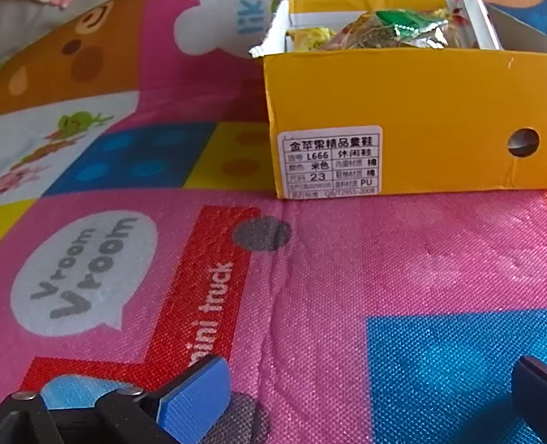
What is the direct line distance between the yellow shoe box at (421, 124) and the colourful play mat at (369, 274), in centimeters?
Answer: About 7.8 centimeters
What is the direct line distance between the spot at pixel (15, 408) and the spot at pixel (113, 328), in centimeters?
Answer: About 9.6 centimeters
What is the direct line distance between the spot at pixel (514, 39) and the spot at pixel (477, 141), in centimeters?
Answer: About 10.0 centimeters
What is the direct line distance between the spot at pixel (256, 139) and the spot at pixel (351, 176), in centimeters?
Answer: About 9.8 centimeters
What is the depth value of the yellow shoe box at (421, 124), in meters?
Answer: About 0.221 meters
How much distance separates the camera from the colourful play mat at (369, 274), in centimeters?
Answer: About 19.9 centimeters
